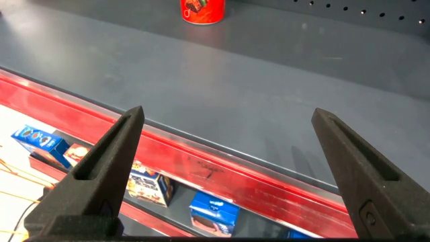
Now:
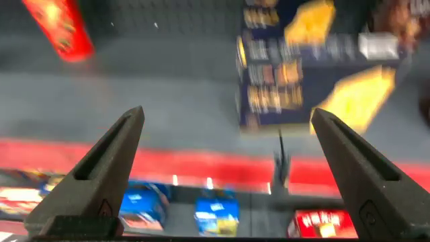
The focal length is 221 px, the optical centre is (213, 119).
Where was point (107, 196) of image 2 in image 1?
on the gripper
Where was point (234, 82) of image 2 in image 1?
out of view
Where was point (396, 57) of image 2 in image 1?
out of view
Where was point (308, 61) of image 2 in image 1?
out of view
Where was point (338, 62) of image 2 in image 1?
out of view
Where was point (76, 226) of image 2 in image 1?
on the gripper
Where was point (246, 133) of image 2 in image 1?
out of view
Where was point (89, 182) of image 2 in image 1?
on the gripper
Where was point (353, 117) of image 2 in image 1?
out of view
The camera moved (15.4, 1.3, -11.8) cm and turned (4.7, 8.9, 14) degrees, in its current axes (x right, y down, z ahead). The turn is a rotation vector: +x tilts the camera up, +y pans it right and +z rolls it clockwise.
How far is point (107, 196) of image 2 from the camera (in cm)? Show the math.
In image 1: it moves with the camera, so can't triangulate
Depth: about 7.8 cm
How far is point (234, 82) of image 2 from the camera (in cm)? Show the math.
In image 1: out of view, so can't triangulate
Depth: about 35.5 cm
